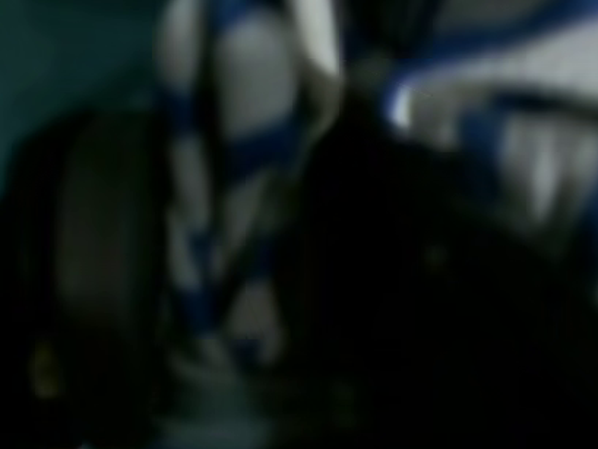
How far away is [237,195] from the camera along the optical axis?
0.099 meters

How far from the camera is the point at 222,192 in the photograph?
9.9 cm

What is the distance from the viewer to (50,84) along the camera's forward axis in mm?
198

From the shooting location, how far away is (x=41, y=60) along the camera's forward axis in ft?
0.649
